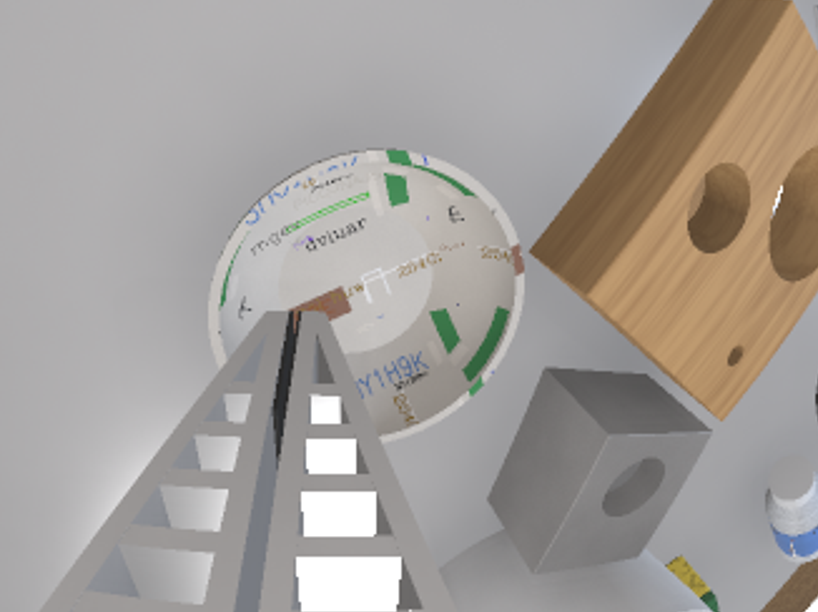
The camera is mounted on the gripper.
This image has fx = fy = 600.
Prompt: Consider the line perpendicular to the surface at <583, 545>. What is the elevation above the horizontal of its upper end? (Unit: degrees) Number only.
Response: 90

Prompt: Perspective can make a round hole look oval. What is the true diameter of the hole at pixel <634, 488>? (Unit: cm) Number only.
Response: 2.8

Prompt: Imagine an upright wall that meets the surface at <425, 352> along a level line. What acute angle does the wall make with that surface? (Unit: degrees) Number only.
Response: 51

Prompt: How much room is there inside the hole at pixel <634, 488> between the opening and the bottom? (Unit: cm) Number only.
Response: 1.4

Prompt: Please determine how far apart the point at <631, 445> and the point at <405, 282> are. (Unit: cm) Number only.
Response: 9.4

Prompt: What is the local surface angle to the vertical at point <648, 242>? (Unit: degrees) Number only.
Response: 89

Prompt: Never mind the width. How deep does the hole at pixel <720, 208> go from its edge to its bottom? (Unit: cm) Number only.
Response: 2.2

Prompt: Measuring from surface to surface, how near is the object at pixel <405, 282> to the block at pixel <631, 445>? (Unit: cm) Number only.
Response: 3.9

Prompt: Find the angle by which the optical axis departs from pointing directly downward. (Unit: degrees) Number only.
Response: 32

